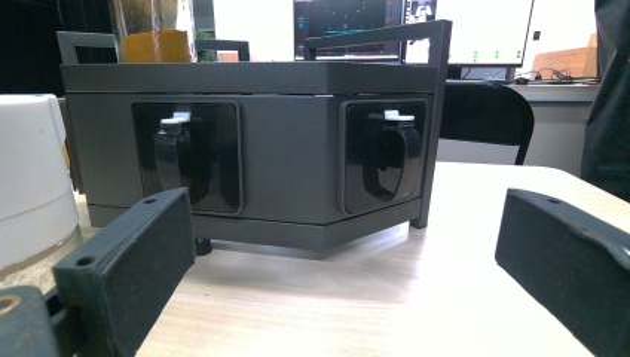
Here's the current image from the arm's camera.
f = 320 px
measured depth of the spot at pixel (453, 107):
0.945 metres
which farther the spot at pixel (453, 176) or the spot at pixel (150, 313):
The spot at pixel (453, 176)
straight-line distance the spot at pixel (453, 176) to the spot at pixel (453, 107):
0.569 metres
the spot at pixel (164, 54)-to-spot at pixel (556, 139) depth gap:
1.257 metres
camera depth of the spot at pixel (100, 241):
0.064 metres
